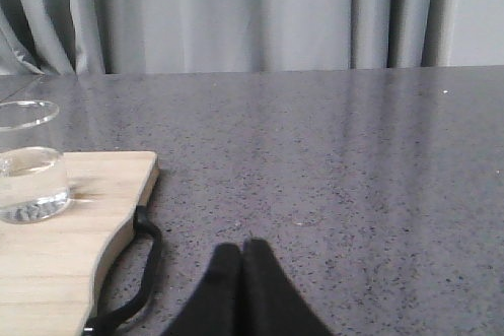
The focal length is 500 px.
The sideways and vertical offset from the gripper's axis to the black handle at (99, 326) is 6.4 cm to the left and 8.0 cm down.
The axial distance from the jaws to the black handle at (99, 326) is 7.8 cm.
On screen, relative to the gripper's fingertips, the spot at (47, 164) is higher.
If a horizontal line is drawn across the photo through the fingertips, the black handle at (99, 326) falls below it.
